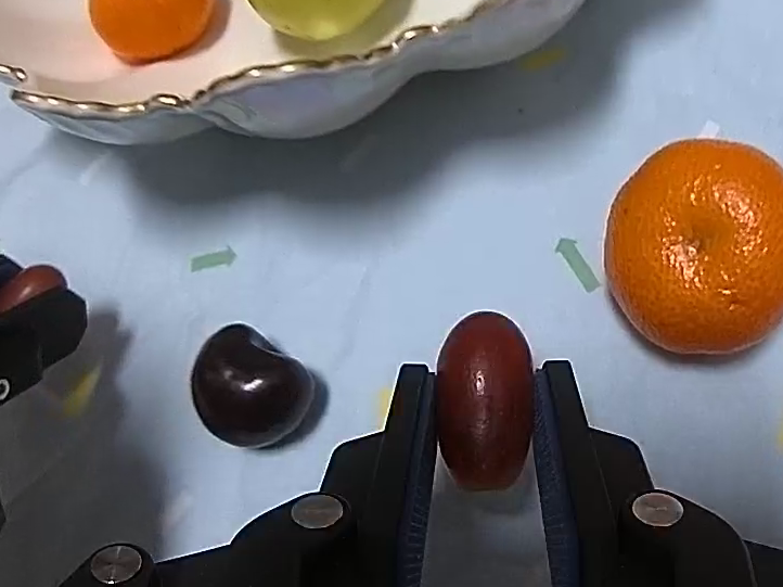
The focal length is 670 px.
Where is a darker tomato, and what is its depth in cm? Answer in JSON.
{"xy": [485, 400], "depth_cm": 11.2}
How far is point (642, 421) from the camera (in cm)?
14.7
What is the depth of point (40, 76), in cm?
16.3
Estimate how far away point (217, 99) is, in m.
0.125
